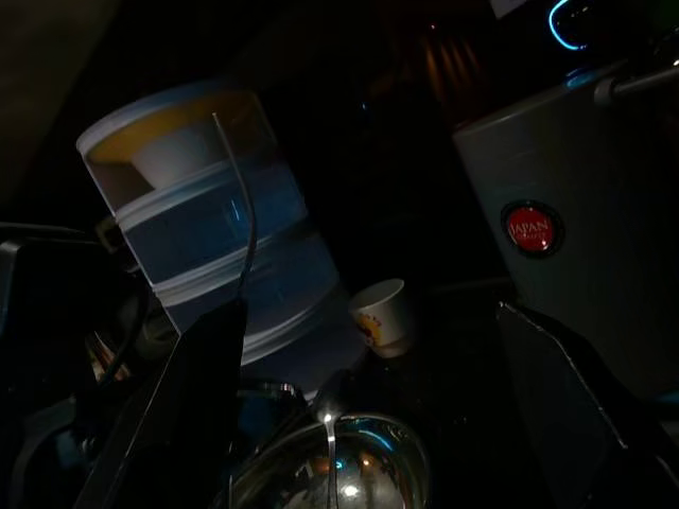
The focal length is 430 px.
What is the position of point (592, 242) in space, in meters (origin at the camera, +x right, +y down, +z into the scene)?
(0.174, 0.002, 0.289)

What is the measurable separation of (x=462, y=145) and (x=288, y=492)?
0.965ft

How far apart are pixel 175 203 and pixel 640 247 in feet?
1.463

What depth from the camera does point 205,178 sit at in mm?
498

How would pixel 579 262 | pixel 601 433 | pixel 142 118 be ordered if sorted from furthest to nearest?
pixel 142 118
pixel 579 262
pixel 601 433

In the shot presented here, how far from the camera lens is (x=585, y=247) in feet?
0.957

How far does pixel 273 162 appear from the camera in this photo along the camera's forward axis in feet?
1.775

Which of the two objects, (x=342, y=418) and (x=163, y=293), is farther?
(x=163, y=293)

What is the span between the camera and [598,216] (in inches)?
11.13

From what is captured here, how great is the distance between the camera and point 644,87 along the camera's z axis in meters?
0.246

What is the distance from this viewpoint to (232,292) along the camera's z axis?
19.99 inches

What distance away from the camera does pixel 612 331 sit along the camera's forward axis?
12.11 inches

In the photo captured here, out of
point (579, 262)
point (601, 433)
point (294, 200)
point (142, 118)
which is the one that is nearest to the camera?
point (601, 433)

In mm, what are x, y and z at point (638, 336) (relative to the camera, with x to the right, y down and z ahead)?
(217, 71, 304)

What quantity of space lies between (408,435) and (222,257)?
12.20 inches

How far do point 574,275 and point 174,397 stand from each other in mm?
306

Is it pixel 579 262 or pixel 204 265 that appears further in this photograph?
pixel 204 265

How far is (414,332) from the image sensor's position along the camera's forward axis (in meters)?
0.545

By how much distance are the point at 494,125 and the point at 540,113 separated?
3.0cm

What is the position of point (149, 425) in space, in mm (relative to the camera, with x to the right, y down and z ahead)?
(-29, 29, 65)

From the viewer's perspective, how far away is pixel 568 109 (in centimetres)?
27.2

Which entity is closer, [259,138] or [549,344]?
[549,344]

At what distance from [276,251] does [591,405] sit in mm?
474
